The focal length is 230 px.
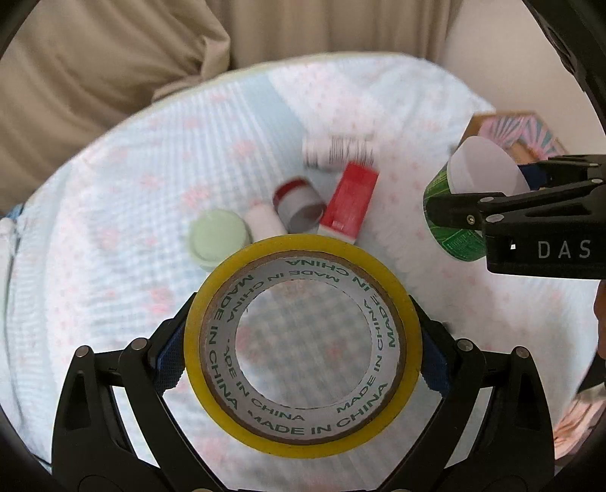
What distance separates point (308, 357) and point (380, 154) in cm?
32.5

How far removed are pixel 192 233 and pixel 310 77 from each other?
0.501 meters

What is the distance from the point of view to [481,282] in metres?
0.246

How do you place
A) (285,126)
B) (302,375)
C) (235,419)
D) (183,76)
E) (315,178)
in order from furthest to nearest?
(183,76), (285,126), (315,178), (302,375), (235,419)

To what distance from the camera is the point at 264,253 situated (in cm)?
9.5

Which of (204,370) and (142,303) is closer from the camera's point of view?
(204,370)

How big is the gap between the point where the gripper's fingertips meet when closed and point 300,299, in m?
0.130

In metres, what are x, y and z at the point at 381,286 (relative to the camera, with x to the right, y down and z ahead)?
(0.033, 0.021, 0.090)

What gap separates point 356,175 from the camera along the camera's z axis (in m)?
0.286

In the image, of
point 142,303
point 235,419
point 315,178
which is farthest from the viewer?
point 315,178

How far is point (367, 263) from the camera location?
94mm

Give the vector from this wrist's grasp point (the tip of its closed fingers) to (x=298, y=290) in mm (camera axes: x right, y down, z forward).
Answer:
(-4, 29, 130)

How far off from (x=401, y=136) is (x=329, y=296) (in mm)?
330

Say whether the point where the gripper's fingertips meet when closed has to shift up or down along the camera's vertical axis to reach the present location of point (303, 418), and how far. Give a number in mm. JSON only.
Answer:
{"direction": "down", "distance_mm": 42}

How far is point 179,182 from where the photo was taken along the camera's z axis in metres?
0.349

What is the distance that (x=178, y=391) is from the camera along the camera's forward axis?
196 mm

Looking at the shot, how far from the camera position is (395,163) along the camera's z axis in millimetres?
351

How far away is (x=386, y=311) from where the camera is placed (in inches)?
3.43

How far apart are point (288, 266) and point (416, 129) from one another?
44.3 cm

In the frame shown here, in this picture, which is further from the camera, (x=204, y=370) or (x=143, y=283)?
(x=143, y=283)

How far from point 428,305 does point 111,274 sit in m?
0.454

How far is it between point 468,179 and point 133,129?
696 mm

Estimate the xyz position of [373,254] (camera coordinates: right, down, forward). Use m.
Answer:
(0.088, 0.024, 0.277)

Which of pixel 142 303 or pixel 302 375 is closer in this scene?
pixel 302 375

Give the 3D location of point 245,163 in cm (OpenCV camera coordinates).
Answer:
(-9.2, -11.7, 36.1)

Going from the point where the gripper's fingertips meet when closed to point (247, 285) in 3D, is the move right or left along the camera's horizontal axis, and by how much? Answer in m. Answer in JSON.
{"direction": "left", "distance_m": 0.024}

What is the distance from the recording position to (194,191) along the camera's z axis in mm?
337
